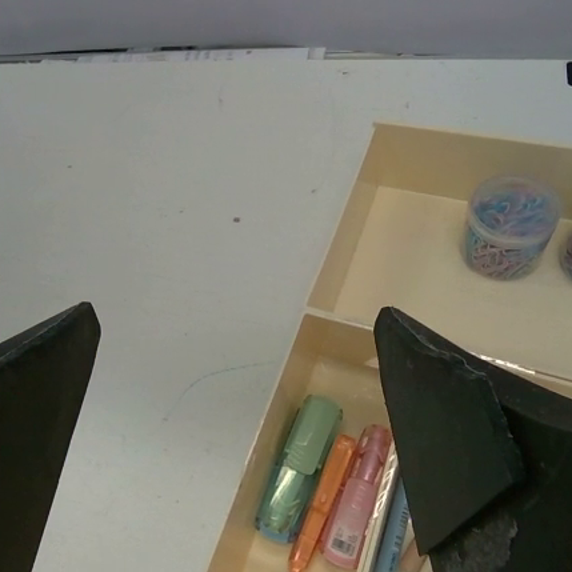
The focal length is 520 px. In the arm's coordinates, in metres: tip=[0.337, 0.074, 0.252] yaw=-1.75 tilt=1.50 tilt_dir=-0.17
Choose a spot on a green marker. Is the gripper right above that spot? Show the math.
Green marker: at (298, 467)
Going straight down, the gripper lands at: (318, 481)
Gap right in the image: about -0.012 m
Gap up in the image: about 0.008 m
Image right, in the arm's axes = (cos(yaw), sin(yaw)) = (cos(-1.75), sin(-1.75)) = (-0.178, -0.984)
Image up, in the arm's axes = (-sin(yaw), cos(yaw)) = (0.984, -0.178)
Move = gap right * image right + gap up * image up = -0.012 * (-0.178, -0.984) + 0.008 * (0.984, -0.178) = (0.010, 0.010) m
Target = tip + move = (0.337, 0.074) + (0.010, 0.010) = (0.347, 0.084) m
Distance to move = sqrt(0.010^2 + 0.010^2) = 0.014 m
Lined up (within 0.02 m)? 0.014 < 0.02, so yes
